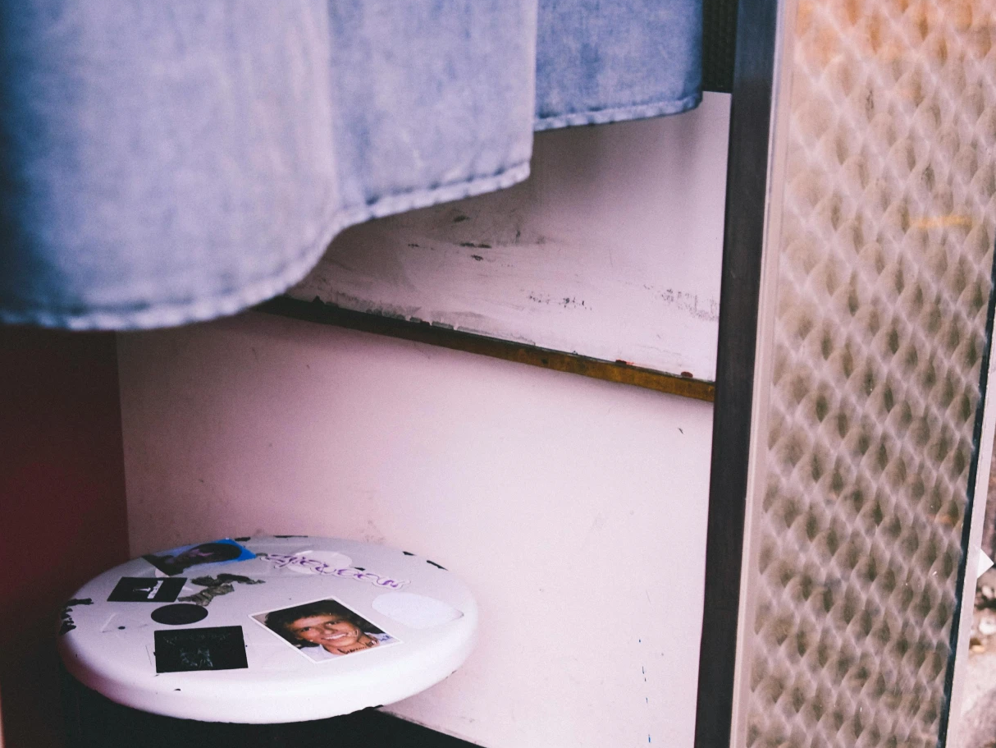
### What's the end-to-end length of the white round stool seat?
32 centimeters

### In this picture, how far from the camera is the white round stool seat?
173 centimeters

